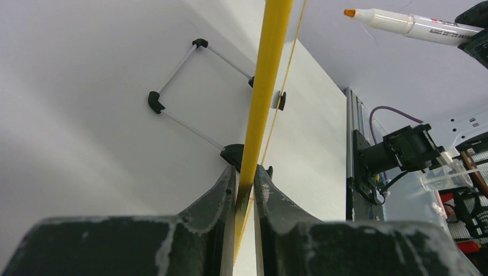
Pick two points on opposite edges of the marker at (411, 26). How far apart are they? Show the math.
Physical size ≈ 1.0 cm
Opposite edges: (410, 37), (414, 15)
Apparent size = √((414 − 410)² + (37 − 15)²) = 22 px
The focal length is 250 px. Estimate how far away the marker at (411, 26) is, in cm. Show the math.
Distance from the camera = focal length × physical size / apparent size = 250 × 1.0 / 22 = 11.4 cm
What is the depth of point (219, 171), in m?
0.291
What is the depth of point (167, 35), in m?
0.332
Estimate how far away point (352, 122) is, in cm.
65.8
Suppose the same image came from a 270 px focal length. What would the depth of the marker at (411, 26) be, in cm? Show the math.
Distance from the camera = focal length × physical size / apparent size = 270 × 1.0 / 22 = 12.3 cm
